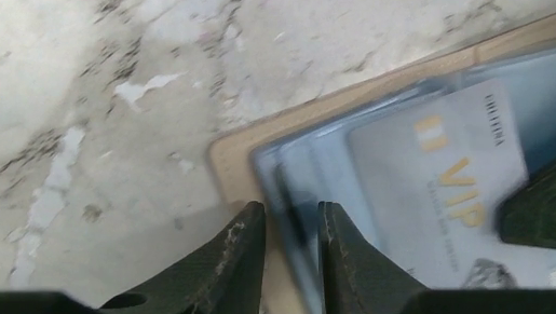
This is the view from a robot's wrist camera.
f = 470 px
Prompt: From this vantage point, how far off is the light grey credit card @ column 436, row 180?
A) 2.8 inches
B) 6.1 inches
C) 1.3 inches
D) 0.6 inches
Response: B

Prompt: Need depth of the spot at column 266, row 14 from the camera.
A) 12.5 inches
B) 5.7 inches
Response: B

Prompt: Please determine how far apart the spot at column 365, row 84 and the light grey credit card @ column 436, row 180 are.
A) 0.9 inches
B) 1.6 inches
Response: B

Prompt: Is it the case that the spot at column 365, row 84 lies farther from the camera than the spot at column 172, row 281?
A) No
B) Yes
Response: B

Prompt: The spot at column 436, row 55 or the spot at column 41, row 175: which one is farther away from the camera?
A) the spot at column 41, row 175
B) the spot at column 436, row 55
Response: B

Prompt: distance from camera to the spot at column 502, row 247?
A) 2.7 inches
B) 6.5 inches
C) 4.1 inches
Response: B

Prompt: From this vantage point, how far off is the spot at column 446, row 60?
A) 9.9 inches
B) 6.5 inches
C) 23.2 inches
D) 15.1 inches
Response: B

